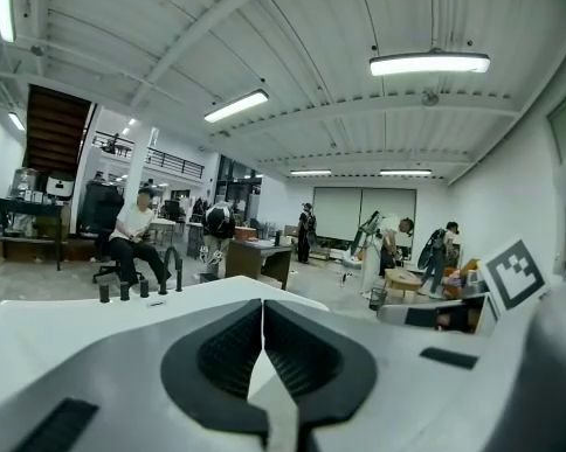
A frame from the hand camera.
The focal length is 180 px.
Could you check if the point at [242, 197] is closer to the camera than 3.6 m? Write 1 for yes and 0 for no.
0
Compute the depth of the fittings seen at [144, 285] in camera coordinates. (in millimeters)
727
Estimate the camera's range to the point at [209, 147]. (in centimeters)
383.9
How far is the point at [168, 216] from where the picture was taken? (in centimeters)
430.2
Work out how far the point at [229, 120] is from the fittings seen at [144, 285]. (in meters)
3.401
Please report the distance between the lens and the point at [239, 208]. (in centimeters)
557.0
